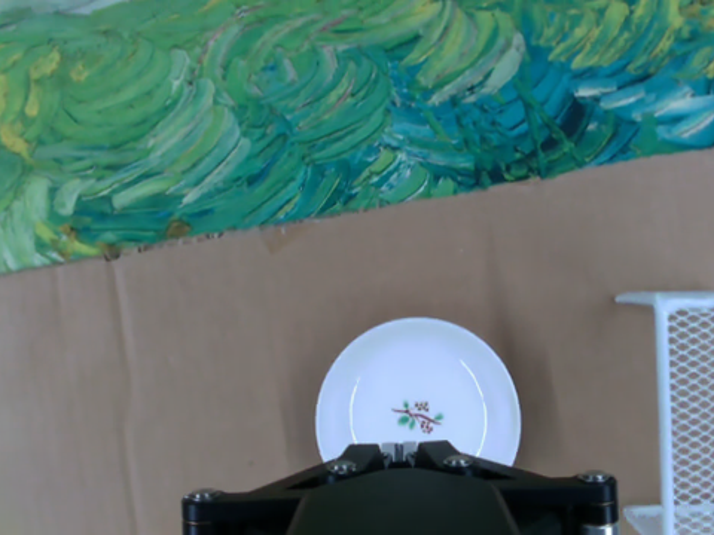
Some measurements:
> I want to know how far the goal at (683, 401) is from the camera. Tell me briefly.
That's 13.3 inches.
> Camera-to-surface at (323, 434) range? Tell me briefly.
The camera is 13.6 inches from the surface at (323, 434).
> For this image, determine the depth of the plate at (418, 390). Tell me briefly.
Its depth is about 13.6 inches.
